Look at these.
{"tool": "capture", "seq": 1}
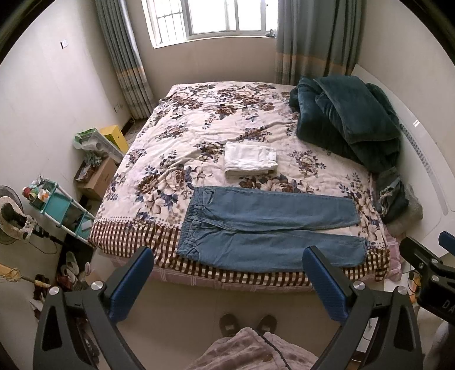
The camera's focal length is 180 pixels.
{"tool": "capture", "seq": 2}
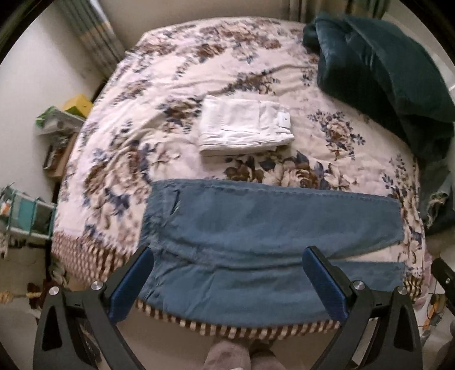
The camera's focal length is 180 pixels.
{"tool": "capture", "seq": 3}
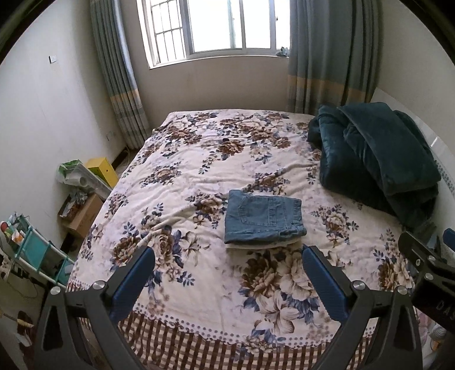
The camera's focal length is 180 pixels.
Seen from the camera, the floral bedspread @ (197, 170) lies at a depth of 0.96 meters.
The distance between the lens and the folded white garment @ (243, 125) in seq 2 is 0.53 meters.
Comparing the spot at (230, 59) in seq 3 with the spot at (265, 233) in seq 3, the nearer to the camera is the spot at (265, 233) in seq 3.
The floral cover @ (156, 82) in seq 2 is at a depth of 0.69 meters.
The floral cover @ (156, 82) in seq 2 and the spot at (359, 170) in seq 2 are 0.90 meters apart.
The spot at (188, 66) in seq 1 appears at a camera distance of 1.75 meters.
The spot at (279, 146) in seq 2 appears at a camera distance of 0.53 meters.
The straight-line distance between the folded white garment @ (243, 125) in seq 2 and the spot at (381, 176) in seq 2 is 0.52 meters.
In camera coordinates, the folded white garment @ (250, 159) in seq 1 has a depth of 0.96 meters.
